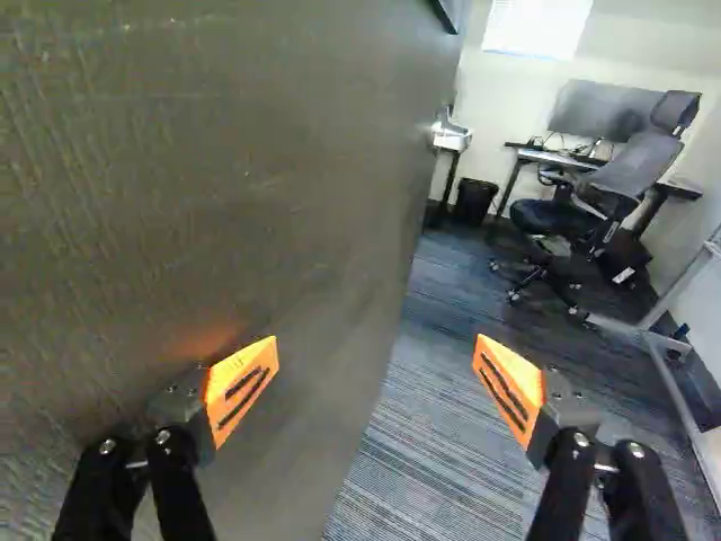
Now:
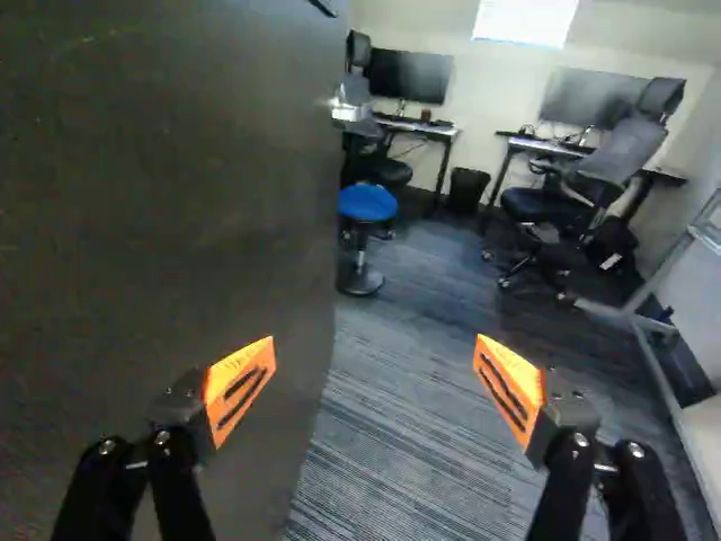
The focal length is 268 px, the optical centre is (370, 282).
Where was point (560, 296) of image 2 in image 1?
[572, 311]
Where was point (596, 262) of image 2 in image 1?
[609, 276]
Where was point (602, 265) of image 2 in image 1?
[614, 279]
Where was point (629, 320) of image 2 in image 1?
[643, 337]
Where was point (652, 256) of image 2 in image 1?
[667, 271]
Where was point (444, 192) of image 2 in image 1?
[451, 202]
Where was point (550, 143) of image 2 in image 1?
[559, 155]
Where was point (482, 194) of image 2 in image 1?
[490, 205]
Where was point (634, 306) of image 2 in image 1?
[649, 322]
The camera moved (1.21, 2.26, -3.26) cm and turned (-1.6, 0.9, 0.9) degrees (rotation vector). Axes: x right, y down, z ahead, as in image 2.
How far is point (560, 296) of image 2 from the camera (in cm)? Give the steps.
Match in image 1: (572, 311)
Lens distortion: small
Without the rotation = (572, 311) rotated by (1.6, -0.9, -0.9) degrees = (565, 300)
Shift in x = 565 − 560 = 5 px, too small to triangulate
Estimated depth ≈ 173.2 cm
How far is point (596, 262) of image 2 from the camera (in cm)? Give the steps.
Match in image 1: (609, 276)
Lens distortion: small
Without the rotation = (609, 276) rotated by (1.6, -0.9, -0.9) degrees = (602, 265)
Shift in x = 602 − 596 = 6 px, too small to triangulate
Estimated depth ≈ 220.2 cm
